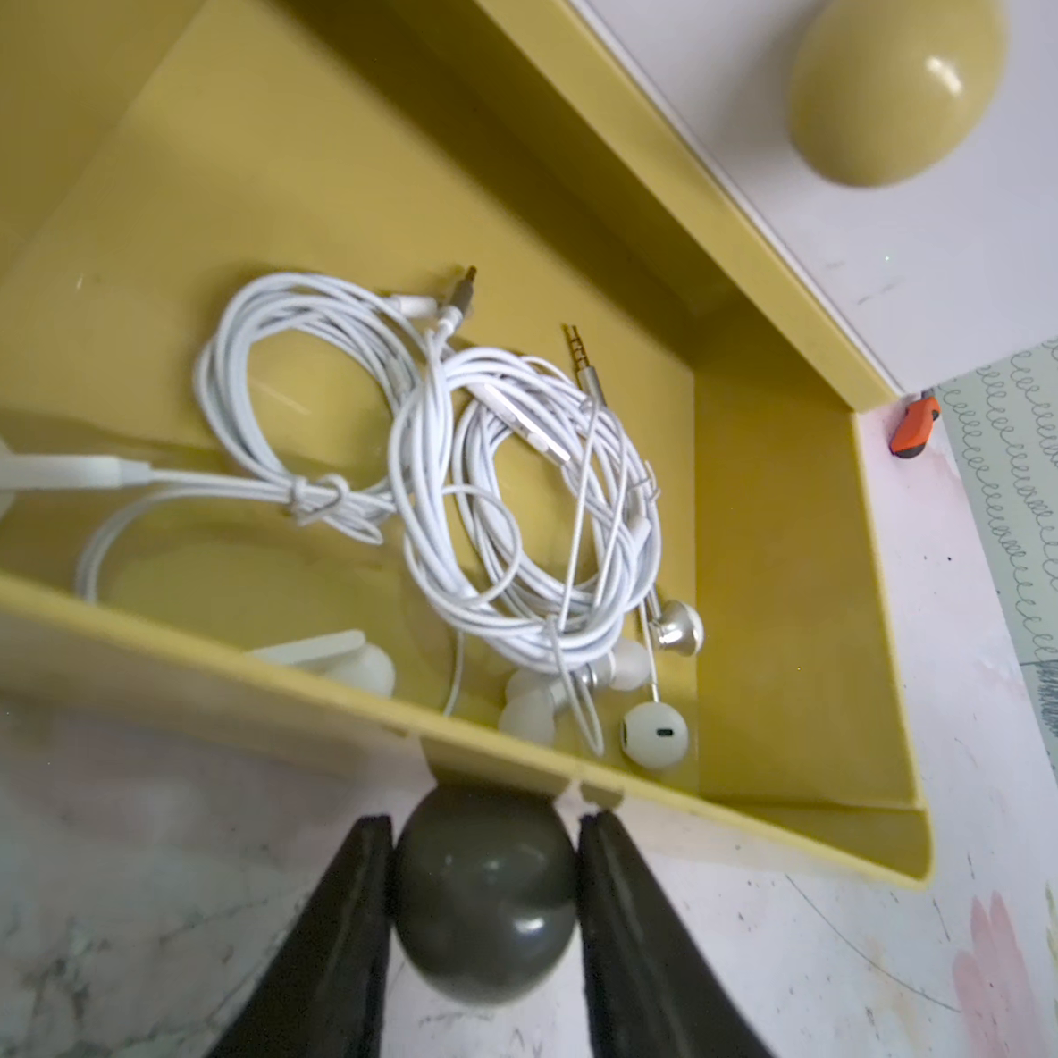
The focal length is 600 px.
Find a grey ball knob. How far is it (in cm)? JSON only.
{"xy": [482, 881], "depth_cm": 7.8}
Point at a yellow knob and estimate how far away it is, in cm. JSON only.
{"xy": [899, 62], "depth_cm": 8.5}
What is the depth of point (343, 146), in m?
0.15
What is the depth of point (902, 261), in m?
0.13
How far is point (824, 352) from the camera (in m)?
0.16
